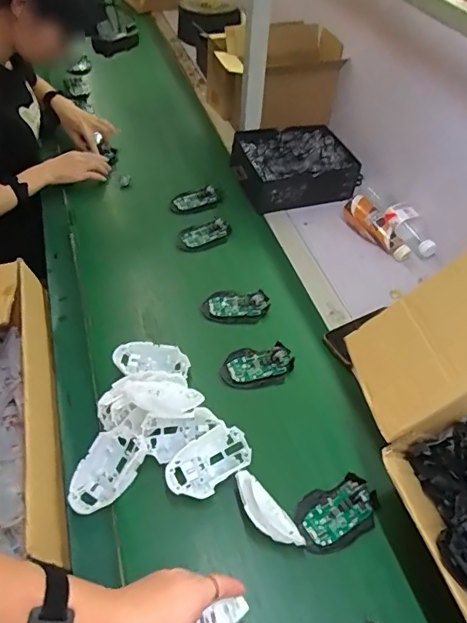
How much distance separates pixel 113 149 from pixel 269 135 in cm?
36.6

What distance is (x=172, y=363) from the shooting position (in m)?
0.750

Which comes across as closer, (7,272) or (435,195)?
(7,272)

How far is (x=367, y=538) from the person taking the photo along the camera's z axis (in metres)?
0.599

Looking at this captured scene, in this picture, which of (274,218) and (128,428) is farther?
(274,218)

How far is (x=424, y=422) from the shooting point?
527mm

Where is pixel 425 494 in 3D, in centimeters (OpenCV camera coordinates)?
(20.7, 19.8, 52.6)

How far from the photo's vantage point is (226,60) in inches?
44.53

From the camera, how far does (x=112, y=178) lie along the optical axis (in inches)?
42.73

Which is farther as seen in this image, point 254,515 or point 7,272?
point 7,272

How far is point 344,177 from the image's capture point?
3.362 feet

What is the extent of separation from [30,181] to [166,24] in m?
0.925

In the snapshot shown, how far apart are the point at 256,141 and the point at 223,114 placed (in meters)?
0.266

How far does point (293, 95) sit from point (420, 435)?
85.5 cm

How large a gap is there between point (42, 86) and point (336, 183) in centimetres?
74.4

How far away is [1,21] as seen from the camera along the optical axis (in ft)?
2.882

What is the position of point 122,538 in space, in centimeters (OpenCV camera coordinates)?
(-13.6, 27.7, 59.6)

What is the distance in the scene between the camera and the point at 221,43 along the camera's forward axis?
46.72 inches

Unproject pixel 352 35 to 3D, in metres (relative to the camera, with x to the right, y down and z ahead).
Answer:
(0.264, -0.608, 1.074)

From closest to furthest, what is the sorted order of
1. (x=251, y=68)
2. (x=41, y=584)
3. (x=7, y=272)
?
1. (x=41, y=584)
2. (x=7, y=272)
3. (x=251, y=68)

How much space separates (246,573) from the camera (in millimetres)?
568

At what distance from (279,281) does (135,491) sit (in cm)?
43.9

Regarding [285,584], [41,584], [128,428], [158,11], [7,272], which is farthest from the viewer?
[158,11]
